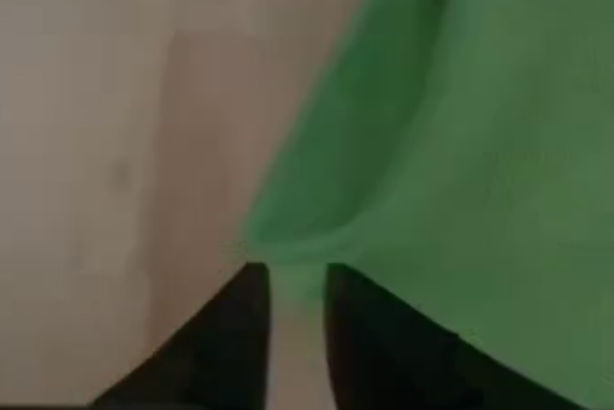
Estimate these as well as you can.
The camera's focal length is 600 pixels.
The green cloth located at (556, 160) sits 183 mm from the camera.
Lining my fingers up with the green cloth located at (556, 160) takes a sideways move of 83 mm right.
